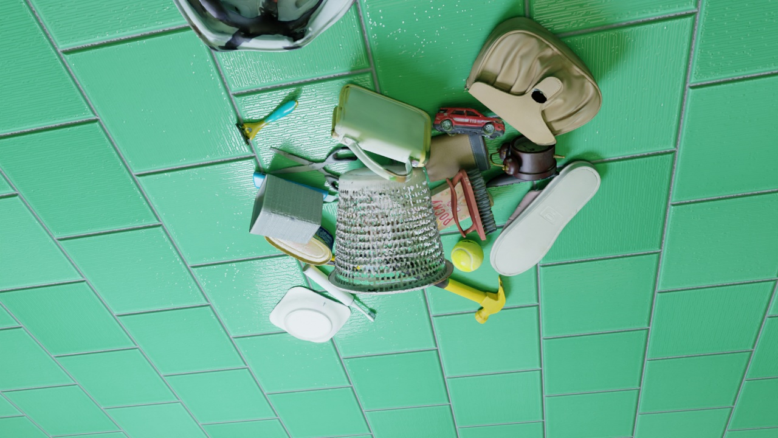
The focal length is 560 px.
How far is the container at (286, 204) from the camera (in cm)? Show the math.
Edge pixels: (254, 202), (321, 216)
Physical span parallel to the image plane ≈ 12.8 cm
Apparent span = √((321 − 254)² + (216 − 202)²) = 68 px
Distance from the camera = focal length × physical span ÷ apparent span = 560 × 12.8 ÷ 68 = 105.4 cm
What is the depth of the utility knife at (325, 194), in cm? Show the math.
Edge pixels: (252, 178), (335, 199)
Physical span parallel to the image plane ≈ 16.4 cm
Apparent span = √((335 − 252)² + (199 − 178)²) = 86 px
Distance from the camera = focal length × physical span ÷ apparent span = 560 × 16.4 ÷ 86 = 106.8 cm
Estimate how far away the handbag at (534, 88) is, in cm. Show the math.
Edge pixels: (486, 40), (590, 120)
Physical span parallel to the image plane ≈ 20.6 cm
Apparent span = √((590 − 486)² + (120 − 40)²) = 131 px
Distance from the camera = focal length × physical span ÷ apparent span = 560 × 20.6 ÷ 131 = 88.1 cm
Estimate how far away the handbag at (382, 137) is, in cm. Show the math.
Edge pixels: (332, 117), (429, 153)
Physical span parallel to the image plane ≈ 16.7 cm
Apparent span = √((429 − 332)² + (153 − 117)²) = 103 px
Distance from the camera = focal length × physical span ÷ apparent span = 560 × 16.7 ÷ 103 = 90.8 cm
